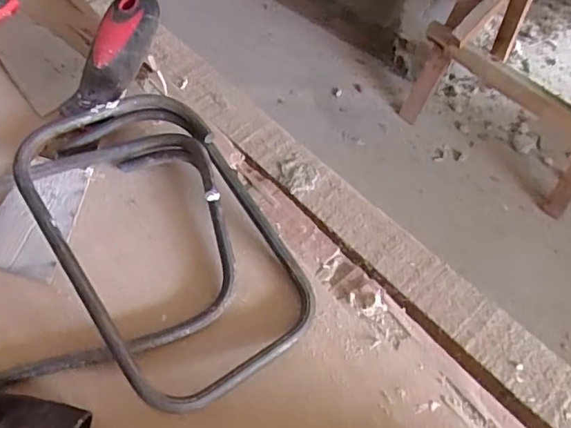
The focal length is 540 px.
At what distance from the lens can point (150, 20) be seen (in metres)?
0.343

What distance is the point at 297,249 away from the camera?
29.5cm

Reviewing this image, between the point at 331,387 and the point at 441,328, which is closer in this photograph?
the point at 331,387

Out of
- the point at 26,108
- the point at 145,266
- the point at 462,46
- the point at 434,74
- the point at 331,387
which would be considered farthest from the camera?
the point at 434,74

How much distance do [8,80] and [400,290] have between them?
10.99 inches

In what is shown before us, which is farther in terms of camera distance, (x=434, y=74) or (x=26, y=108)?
(x=434, y=74)

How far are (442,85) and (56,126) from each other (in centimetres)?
170.6

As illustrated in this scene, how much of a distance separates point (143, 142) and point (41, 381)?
0.135 m

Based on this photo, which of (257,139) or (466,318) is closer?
(466,318)

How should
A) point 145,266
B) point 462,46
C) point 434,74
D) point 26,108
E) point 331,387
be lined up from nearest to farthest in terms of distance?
1. point 331,387
2. point 145,266
3. point 26,108
4. point 462,46
5. point 434,74

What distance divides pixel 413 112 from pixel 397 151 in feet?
0.511

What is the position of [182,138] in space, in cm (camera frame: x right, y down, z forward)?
(-5.8, -4.2, 30.2)

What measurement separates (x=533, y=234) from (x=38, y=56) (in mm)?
1433

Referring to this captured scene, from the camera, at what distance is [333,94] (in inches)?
67.71

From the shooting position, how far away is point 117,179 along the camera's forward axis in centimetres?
31.2

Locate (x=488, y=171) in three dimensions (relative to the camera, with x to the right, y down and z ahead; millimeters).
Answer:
(589, -123, 1572)

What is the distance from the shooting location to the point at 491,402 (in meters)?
0.259

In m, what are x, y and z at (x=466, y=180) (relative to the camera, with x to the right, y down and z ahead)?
(0.528, -0.098, 1.583)

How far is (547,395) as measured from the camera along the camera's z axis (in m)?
0.273

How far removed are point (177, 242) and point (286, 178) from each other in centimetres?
8.6

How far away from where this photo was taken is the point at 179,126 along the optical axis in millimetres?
306

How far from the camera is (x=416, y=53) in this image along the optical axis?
5.837 ft

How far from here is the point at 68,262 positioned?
24.9 cm
